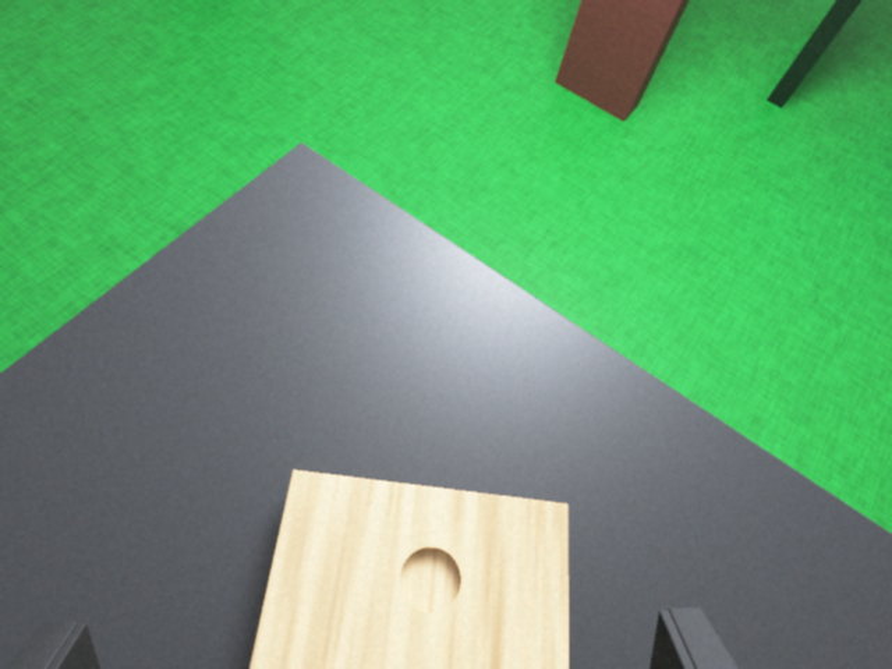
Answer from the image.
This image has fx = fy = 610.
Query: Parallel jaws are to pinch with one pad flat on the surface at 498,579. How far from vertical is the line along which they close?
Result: about 0 deg
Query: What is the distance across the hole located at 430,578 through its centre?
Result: about 0.9 inches
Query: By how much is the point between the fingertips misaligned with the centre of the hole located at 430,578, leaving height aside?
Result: about 1.4 inches
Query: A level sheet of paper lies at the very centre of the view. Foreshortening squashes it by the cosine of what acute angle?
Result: about 30 deg
